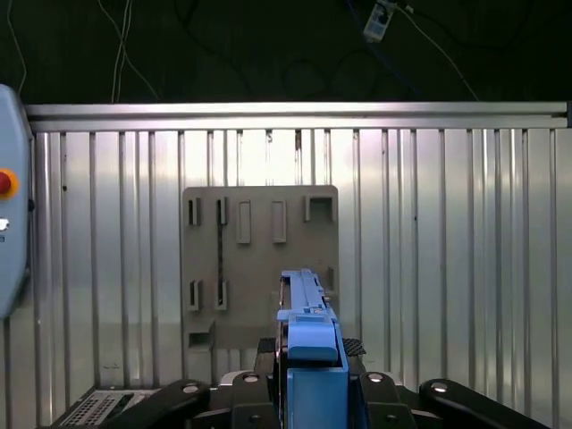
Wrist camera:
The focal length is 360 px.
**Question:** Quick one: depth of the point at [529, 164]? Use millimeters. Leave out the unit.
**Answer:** 497

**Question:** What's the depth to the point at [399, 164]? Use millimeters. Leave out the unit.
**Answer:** 495

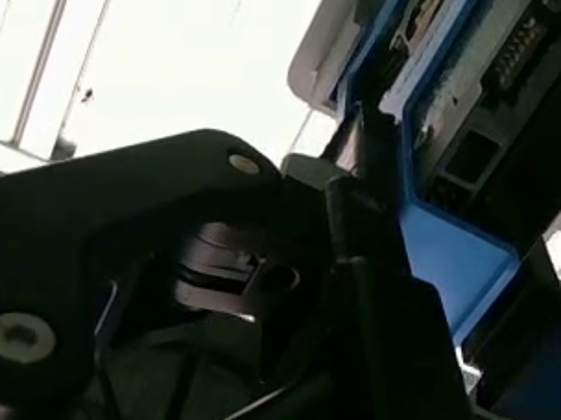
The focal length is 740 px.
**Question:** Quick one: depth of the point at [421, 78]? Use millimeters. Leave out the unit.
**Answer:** 147

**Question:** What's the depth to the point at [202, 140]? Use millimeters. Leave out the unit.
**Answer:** 110

